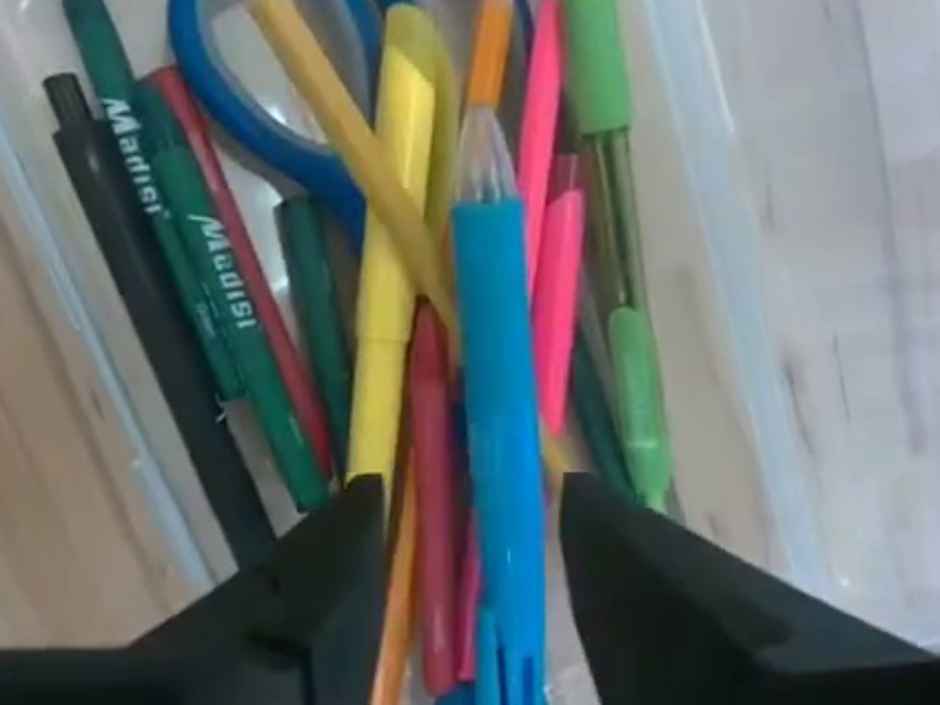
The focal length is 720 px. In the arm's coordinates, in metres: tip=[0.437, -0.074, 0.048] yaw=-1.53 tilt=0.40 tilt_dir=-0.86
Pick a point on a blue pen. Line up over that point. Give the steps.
Blue pen: pixel (502, 420)
Going straight down, the gripper lands at: (391, 445)
Error right in the picture ≈ 0.018 m
Error up in the picture ≈ 0.007 m
Picture right, in the arm's axes = (cos(yaw), sin(yaw)) = (cos(-1.53), sin(-1.53)) = (0.041, -0.999)
Picture up, in the arm's axes = (-sin(yaw), cos(yaw)) = (0.999, 0.041)
Move = error right × picture right + error up × picture up = 0.018 × (0.041, -0.999) + 0.007 × (0.999, 0.041) = (0.008, -0.018) m
Target = tip + move = (0.437, -0.074) + (0.008, -0.018) = (0.445, -0.092) m
Distance to move = √(0.008² + (-0.018)²) = 0.01970 m
Lined up before the move (within 0.02 m)? 0.01970 < 0.02, so yes
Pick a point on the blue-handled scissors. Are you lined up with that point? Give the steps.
Blue-handled scissors: pixel (284, 98)
Going straight down, the gripper lands at: (391, 445)
Error right in the picture ≈ -0.019 m
Error up in the picture ≈ 0.072 m
Picture right, in the arm's axes = (cos(yaw), sin(yaw)) = (cos(-1.53), sin(-1.53)) = (0.041, -0.999)
Picture up, in the arm's axes = (-sin(yaw), cos(yaw)) = (0.999, 0.041)
Move = error right × picture right + error up × picture up = -0.019 × (0.041, -0.999) + 0.072 × (0.999, 0.041) = (0.071, 0.022) m
Target = tip + move = (0.437, -0.074) + (0.071, 0.022) = (0.508, -0.052) m
Distance to move = √(0.071² + 0.022²) = 0.074 m
Lined up (within 0.02 m)? 0.074 ≥ 0.02, so no
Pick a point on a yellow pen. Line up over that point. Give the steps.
Yellow pen: pixel (384, 298)
Going straight down, the gripper lands at: (391, 445)
Error right in the picture ≈ -0.002 m
Error up in the picture ≈ 0.030 m
Picture right, in the arm's axes = (cos(yaw), sin(yaw)) = (cos(-1.53), sin(-1.53)) = (0.041, -0.999)
Picture up, in the arm's axes = (-sin(yaw), cos(yaw)) = (0.999, 0.041)
Move = error right × picture right + error up × picture up = -0.002 × (0.041, -0.999) + 0.030 × (0.999, 0.041) = (0.030, 0.003) m
Target = tip + move = (0.437, -0.074) + (0.030, 0.003) = (0.467, -0.071) m
Distance to move = √(0.030² + 0.003²) = 0.030 m
Lined up before the move (within 0.02 m)? 0.030 ≥ 0.02, so no
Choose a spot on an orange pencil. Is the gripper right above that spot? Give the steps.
Orange pencil: pixel (486, 56)
Going straight down, the gripper lands at: (391, 445)
Error right in the picture ≈ 0.019 m
Error up in the picture ≈ 0.079 m
Picture right, in the arm's axes = (cos(yaw), sin(yaw)) = (cos(-1.53), sin(-1.53)) = (0.041, -0.999)
Picture up, in the arm's axes = (-sin(yaw), cos(yaw)) = (0.999, 0.041)
Move = error right × picture right + error up × picture up = 0.019 × (0.041, -0.999) + 0.079 × (0.999, 0.041) = (0.080, -0.016) m
Target = tip + move = (0.437, -0.074) + (0.080, -0.016) = (0.517, -0.090) m
Distance to move = √(0.080² + (-0.016)²) = 0.082 m
Lined up (within 0.02 m)? 0.082 ≥ 0.02, so no
